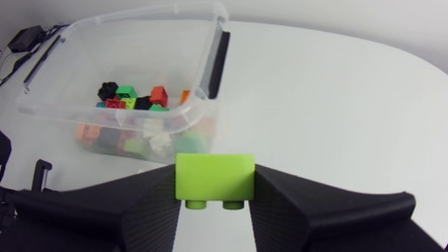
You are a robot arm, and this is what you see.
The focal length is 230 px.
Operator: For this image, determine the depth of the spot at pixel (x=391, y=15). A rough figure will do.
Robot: about 0.38 meters
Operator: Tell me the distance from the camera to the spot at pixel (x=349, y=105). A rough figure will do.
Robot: about 0.36 meters
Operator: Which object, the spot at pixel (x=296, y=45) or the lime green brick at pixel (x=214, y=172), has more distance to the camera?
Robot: the spot at pixel (x=296, y=45)
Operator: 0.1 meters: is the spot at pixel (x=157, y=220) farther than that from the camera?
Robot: no
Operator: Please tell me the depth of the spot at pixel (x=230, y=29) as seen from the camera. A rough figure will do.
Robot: about 0.51 meters
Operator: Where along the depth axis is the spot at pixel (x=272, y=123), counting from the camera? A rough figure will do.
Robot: about 0.37 meters
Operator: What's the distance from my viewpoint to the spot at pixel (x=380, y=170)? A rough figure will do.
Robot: about 0.29 meters
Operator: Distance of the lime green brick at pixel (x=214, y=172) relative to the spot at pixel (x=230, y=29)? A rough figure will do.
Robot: about 0.49 meters
